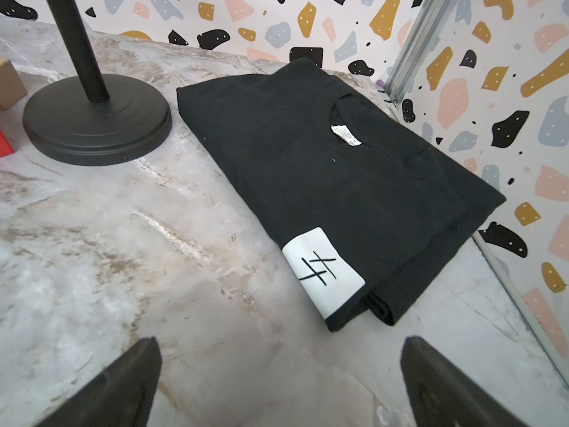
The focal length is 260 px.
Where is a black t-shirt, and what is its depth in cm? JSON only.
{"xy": [369, 208], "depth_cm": 21.2}
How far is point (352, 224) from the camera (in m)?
0.198
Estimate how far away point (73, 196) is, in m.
0.186
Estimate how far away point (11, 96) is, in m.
0.224
